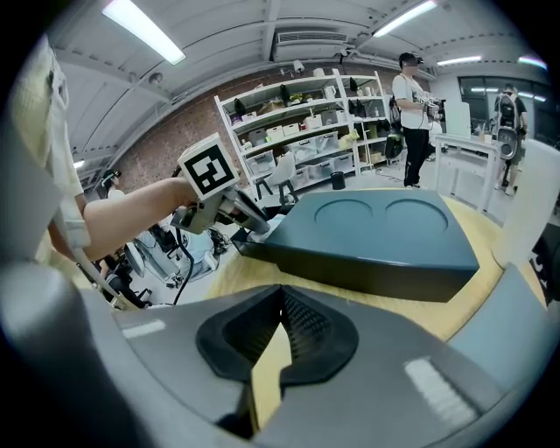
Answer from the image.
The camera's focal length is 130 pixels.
Give me the depth of the box at (375, 241). Answer in millimeters.
Answer: The camera is separated from the box at (375, 241) by 119 mm.
Given the surface at (309, 189) and the surface at (330, 287), return the one closer to the camera.
Answer: Checking the surface at (309, 189) against the surface at (330, 287), the one with less depth is the surface at (330, 287).
From this vantage point, how far off is the surface at (317, 169), in millimeters?
Answer: The distance from the camera to the surface at (317, 169) is 2082 mm.
